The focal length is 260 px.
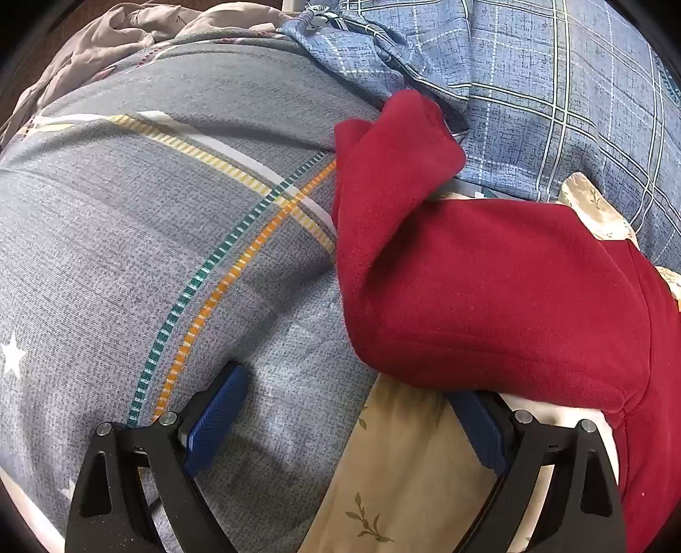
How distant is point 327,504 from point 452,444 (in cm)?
5.4

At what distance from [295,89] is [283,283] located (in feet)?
0.44

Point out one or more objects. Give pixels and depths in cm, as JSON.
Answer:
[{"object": "grey plaid sheet", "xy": [169, 255], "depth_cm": 8.5}]

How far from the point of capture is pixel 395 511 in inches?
2.79

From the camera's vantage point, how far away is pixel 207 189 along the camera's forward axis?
0.323 ft

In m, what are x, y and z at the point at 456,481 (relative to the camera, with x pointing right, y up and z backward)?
(0.043, -0.073, -0.074)

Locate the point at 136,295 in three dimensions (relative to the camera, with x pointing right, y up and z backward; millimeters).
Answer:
(-76, -2, -75)

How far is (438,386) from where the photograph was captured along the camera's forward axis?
9.3 cm

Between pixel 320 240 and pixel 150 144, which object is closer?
pixel 150 144

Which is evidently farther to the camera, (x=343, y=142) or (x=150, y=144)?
(x=343, y=142)

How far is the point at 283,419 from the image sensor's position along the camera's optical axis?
104 mm

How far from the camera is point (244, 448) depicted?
0.09 meters

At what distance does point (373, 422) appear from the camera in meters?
0.10

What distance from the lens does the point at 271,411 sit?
0.11 metres

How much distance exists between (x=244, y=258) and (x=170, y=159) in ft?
0.20

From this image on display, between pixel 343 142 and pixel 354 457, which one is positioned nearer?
pixel 354 457

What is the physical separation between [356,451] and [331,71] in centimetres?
25.6

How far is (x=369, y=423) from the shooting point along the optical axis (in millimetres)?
97
